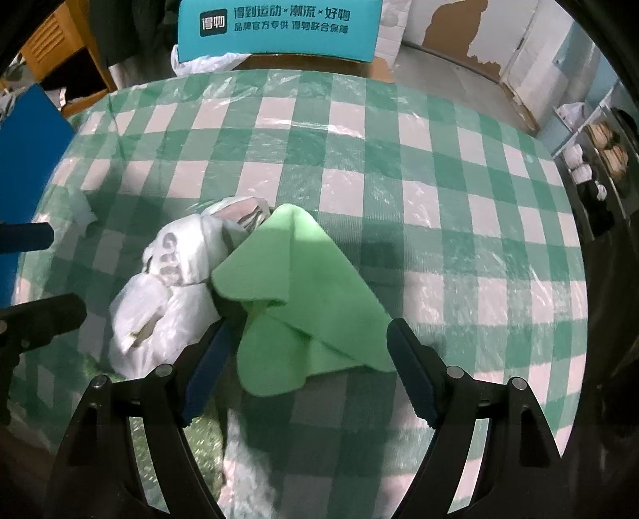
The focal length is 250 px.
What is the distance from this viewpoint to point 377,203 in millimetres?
162

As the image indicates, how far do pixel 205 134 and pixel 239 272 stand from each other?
5.48 inches

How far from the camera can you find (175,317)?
0.316ft

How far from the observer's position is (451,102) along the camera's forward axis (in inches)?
6.84

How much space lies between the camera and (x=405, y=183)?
166 mm

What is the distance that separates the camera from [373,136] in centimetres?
17.4

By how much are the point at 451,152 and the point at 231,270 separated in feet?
0.638

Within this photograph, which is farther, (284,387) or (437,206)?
(437,206)

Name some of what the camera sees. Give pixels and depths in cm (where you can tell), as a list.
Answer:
- checked table [439, 199]: 16.3 cm
- crumpled green cloth [295, 288]

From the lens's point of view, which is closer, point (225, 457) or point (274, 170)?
point (225, 457)

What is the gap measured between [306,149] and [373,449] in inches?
8.16

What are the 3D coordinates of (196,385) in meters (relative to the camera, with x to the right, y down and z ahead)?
(-0.038, 0.044, 0.070)

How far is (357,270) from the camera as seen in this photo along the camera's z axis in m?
0.150

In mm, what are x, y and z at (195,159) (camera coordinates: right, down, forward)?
(-90, -77, 168)

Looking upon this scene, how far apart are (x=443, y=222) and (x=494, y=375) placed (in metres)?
0.119

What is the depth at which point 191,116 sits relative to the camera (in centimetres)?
17.7

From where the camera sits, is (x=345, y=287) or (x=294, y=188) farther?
(x=294, y=188)

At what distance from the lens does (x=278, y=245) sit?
122 mm
